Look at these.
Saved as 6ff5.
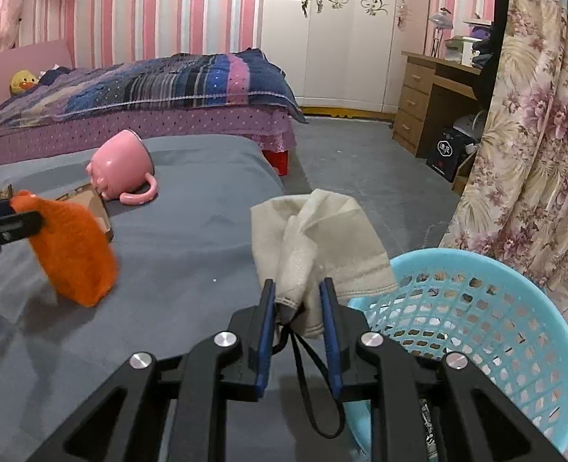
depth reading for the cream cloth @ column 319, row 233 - 5.3 inches
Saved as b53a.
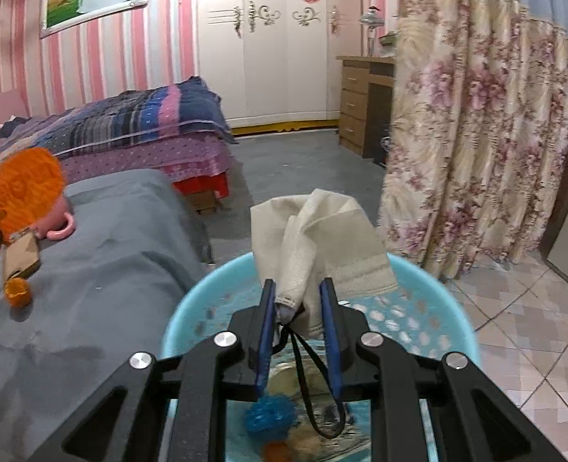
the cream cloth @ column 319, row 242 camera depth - 5.4 inches
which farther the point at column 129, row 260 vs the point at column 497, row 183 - the point at column 497, row 183
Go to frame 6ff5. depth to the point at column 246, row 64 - 47.9 inches
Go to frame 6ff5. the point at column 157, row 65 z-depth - 52.5 inches
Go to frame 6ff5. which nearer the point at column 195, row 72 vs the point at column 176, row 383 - the point at column 176, row 383
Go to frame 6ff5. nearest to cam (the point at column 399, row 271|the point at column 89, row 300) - the point at column 89, row 300
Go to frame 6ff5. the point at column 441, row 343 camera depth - 12.0 inches
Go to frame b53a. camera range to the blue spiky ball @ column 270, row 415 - 11.7 inches
